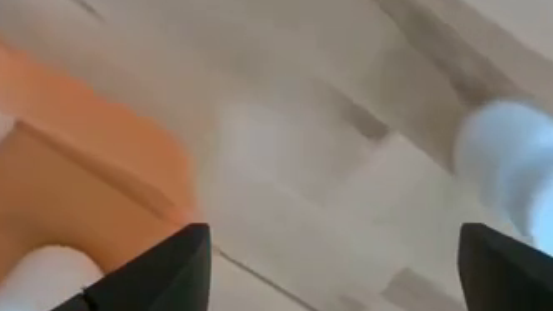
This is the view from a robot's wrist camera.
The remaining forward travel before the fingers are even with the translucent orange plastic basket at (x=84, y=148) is 11 centimetres.
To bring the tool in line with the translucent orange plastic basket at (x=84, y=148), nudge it left.
